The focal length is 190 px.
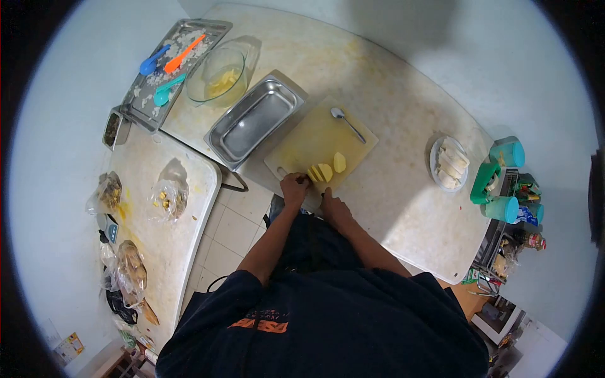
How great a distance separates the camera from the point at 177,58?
57.7 cm

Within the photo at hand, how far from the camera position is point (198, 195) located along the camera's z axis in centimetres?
64.5

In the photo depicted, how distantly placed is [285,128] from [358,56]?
43.6cm

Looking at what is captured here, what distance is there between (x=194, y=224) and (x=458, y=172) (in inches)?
42.01

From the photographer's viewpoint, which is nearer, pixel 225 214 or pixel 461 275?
pixel 461 275

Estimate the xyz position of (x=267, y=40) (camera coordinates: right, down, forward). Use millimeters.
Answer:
(-162, -655, 601)

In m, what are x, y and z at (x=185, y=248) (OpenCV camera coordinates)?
(-0.496, 0.209, 0.666)

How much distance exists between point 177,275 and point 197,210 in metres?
0.34

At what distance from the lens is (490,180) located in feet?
1.79

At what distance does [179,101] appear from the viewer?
24.50 inches

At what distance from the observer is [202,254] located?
1423 mm

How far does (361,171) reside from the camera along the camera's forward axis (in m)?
0.65

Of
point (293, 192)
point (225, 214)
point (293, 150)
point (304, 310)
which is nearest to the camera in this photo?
point (304, 310)

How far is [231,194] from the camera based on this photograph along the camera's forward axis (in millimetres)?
1423

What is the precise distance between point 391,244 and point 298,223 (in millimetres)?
367

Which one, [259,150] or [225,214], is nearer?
[259,150]

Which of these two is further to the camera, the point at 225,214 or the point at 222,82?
the point at 225,214

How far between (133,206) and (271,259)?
0.81 metres

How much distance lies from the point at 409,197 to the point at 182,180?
86.8 cm

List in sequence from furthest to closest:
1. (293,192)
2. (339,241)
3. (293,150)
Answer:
1. (293,150)
2. (293,192)
3. (339,241)

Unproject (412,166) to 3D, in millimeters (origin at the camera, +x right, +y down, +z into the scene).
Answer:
(398, -114, 650)

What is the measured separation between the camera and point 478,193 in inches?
25.35

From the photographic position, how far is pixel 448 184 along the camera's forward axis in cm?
62.2
